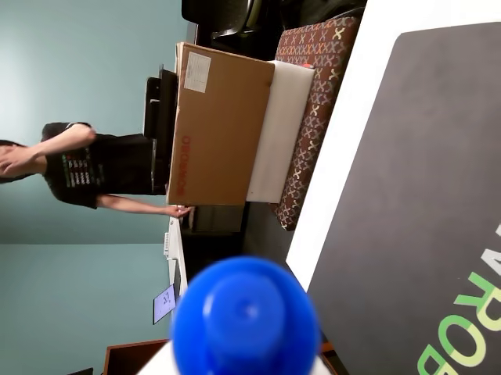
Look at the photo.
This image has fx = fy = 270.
What size is the cardboard box at (223, 91) along its longest edge? I need it in mm.
Answer:
roughly 400 millimeters
Check whether the cardboard box at (223, 91) measures more than 300 millimeters from side to side.
Answer:
no
Give me the range from the camera to the cardboard box at (223, 91). I need it in mm.
Answer:
roughly 659 millimeters
